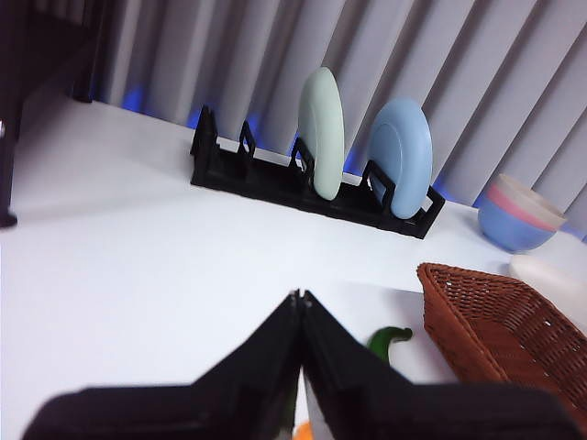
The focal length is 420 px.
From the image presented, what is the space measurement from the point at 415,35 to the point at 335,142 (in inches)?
14.70

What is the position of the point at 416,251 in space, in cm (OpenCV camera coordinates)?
(18.5, 4.9, 66.6)

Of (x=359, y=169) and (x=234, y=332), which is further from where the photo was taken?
(x=359, y=169)

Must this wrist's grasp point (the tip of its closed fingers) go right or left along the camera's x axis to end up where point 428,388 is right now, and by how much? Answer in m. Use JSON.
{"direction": "right", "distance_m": 0.017}

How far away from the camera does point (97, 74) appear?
67.7 centimetres

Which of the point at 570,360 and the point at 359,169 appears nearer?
the point at 570,360

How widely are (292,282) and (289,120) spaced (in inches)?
16.75

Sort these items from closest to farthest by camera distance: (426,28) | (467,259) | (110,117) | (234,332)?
1. (234,332)
2. (110,117)
3. (467,259)
4. (426,28)

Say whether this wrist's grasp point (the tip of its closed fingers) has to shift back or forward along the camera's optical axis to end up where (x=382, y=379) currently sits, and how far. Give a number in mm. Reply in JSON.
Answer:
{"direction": "back", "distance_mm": 54}

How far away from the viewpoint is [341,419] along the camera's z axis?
70 mm

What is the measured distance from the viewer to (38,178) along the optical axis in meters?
0.45

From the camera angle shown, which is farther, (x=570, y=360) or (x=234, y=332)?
(x=570, y=360)

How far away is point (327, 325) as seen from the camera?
0.340 feet

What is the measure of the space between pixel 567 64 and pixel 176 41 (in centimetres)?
80.7

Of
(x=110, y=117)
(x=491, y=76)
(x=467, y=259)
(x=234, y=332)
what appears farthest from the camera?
(x=491, y=76)

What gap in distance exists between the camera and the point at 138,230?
17.36 inches

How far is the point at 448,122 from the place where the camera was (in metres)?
0.90

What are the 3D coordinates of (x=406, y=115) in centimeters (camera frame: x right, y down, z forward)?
(15.8, -15.7, 62.0)

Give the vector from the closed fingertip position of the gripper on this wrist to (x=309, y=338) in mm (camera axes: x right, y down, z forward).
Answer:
(2, 1, -33)

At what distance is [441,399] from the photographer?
55mm

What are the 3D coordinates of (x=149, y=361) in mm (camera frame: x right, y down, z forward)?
(-113, 105, 312)

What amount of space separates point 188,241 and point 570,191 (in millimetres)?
1032

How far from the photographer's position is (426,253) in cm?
67.3

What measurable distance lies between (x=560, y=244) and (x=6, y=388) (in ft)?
3.75

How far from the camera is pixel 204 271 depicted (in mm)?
425

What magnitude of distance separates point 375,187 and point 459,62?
1.113 ft

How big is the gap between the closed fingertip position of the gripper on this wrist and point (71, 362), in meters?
0.23
